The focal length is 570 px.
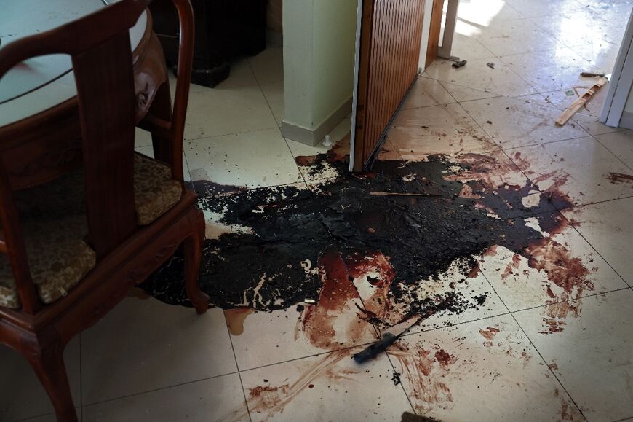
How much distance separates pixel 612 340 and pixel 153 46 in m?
1.64

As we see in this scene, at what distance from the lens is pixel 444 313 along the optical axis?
1.90m

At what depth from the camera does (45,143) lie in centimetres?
119

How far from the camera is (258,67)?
3420 mm

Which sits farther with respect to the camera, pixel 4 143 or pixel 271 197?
pixel 271 197

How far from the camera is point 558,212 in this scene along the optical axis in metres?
2.33

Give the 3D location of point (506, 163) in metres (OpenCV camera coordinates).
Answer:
(0.87, -0.22, 2.62)

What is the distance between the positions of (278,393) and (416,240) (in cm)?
83

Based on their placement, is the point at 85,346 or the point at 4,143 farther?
the point at 85,346

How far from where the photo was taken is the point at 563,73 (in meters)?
3.38

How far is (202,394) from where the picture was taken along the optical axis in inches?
64.7

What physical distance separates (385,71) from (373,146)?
1.09 feet

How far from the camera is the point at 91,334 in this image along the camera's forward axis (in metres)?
1.81

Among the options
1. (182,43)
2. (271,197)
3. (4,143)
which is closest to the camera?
(4,143)

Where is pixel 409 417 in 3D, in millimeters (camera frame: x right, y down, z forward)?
(260, 574, 1578)

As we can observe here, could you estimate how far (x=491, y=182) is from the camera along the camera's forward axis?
2.50 metres

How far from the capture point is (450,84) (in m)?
3.27

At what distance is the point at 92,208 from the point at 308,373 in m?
0.82

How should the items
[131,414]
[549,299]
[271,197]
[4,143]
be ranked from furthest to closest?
[271,197] → [549,299] → [131,414] → [4,143]

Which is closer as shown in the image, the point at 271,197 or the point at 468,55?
the point at 271,197

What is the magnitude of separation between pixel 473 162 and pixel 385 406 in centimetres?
137

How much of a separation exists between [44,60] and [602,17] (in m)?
3.99

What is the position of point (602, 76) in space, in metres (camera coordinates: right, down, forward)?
(1.68, -0.79, 3.34)
